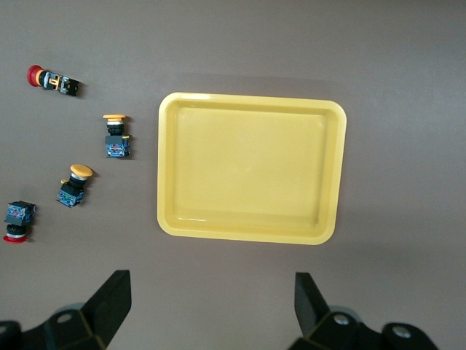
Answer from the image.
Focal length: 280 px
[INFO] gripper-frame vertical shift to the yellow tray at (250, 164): up: 38mm
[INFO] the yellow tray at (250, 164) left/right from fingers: right: 43mm
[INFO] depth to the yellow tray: 535mm
